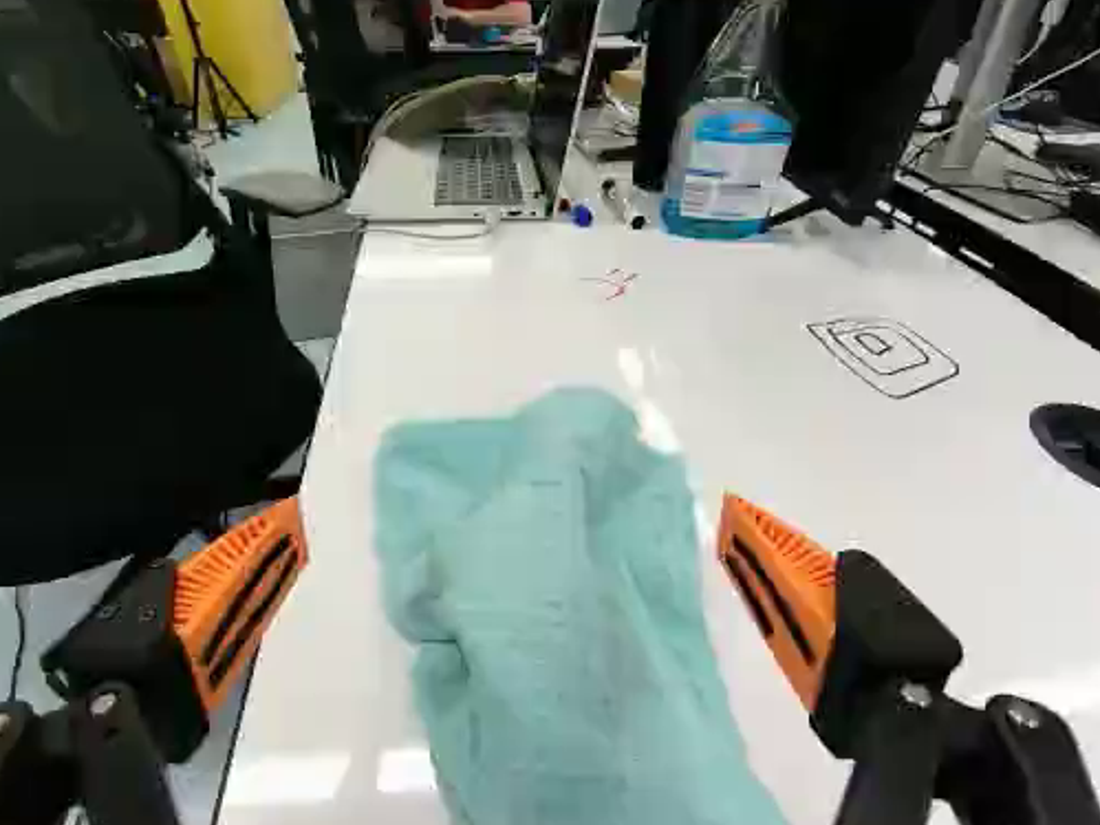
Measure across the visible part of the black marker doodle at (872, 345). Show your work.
Physical size ≈ 9.1 cm
Endpoints: (831, 318), (932, 385)
Size in the image = sqrt((932 - 831)^2 + (385 - 318)^2) = 121 px
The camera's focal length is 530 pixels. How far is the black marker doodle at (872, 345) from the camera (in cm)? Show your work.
Distance from the camera = focal length * physical size / size in the image = 530 * 9.1 / 121 = 39.9 cm
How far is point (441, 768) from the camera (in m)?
0.188
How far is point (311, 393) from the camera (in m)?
0.803
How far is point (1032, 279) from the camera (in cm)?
50.9
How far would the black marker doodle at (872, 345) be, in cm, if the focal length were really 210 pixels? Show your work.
Distance from the camera = focal length * physical size / size in the image = 210 * 9.1 / 121 = 15.8 cm
